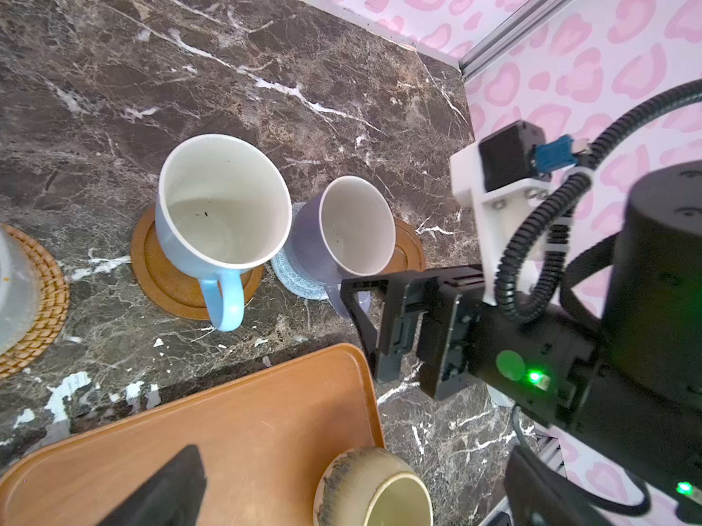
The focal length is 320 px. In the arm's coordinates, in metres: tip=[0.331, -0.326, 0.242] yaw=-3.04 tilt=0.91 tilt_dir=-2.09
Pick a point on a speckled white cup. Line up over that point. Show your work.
Speckled white cup: pixel (371, 502)
Going straight down, the gripper lands at: (197, 396)
Error right in the image ≈ 0.120 m
Error up in the image ≈ -0.076 m
Image right, in the arm's axes = (cos(yaw), sin(yaw)) = (cos(-3.04), sin(-3.04)) = (-0.995, -0.101)
Image up, in the arm's axes = (-sin(yaw), cos(yaw)) = (0.101, -0.995)
Move = error right · image right + error up · image up = 0.120 · (-0.995, -0.101) + (-0.076) · (0.101, -0.995) = (-0.127, 0.063) m
Goal = tip + move = (0.331, -0.326) + (-0.127, 0.063) = (0.204, -0.263) m
Length of the move = √((-0.127)² + 0.063²) = 0.142 m
Lined up before moving (within 0.02 m)? 0.142 ≥ 0.02, so no
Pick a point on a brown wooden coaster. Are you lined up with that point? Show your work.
Brown wooden coaster: pixel (170, 288)
Going straight down, the gripper lands at: (197, 396)
Error right in the image ≈ -0.029 m
Error up in the image ≈ 0.083 m
Image right, in the arm's axes = (cos(yaw), sin(yaw)) = (cos(-3.04), sin(-3.04)) = (-0.995, -0.101)
Image up, in the arm's axes = (-sin(yaw), cos(yaw)) = (0.101, -0.995)
Move = error right · image right + error up · image up = -0.029 · (-0.995, -0.101) + 0.083 · (0.101, -0.995) = (0.037, -0.080) m
Goal = tip + move = (0.331, -0.326) + (0.037, -0.080) = (0.368, -0.406) m
Length of the move = √(0.037² + (-0.080)²) = 0.088 m
Lined up (within 0.02 m)? 0.088 ≥ 0.02, so no
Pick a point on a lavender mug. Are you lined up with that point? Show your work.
Lavender mug: pixel (324, 258)
Going straight down, the gripper lands at: (197, 396)
Error right in the image ≈ 0.076 m
Error up in the image ≈ 0.109 m
Image right, in the arm's axes = (cos(yaw), sin(yaw)) = (cos(-3.04), sin(-3.04)) = (-0.995, -0.101)
Image up, in the arm's axes = (-sin(yaw), cos(yaw)) = (0.101, -0.995)
Move = error right · image right + error up · image up = 0.076 · (-0.995, -0.101) + 0.109 · (0.101, -0.995) = (-0.065, -0.116) m
Goal = tip + move = (0.331, -0.326) + (-0.065, -0.116) = (0.266, -0.442) m
Length of the move = √((-0.065)² + (-0.116)²) = 0.133 m
Lined up (within 0.02 m)? 0.133 ≥ 0.02, so no
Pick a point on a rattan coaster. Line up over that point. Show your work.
Rattan coaster: pixel (38, 338)
Going straight down, the gripper lands at: (197, 396)
Error right in the image ≈ -0.104 m
Error up in the image ≈ 0.042 m
Image right, in the arm's axes = (cos(yaw), sin(yaw)) = (cos(-3.04), sin(-3.04)) = (-0.995, -0.101)
Image up, in the arm's axes = (-sin(yaw), cos(yaw)) = (0.101, -0.995)
Move = error right · image right + error up · image up = -0.104 · (-0.995, -0.101) + 0.042 · (0.101, -0.995) = (0.108, -0.031) m
Goal = tip + move = (0.331, -0.326) + (0.108, -0.031) = (0.439, -0.357) m
Length of the move = √(0.108² + (-0.031)²) = 0.112 m
Lined up before moving (within 0.02 m)? 0.112 ≥ 0.02, so no
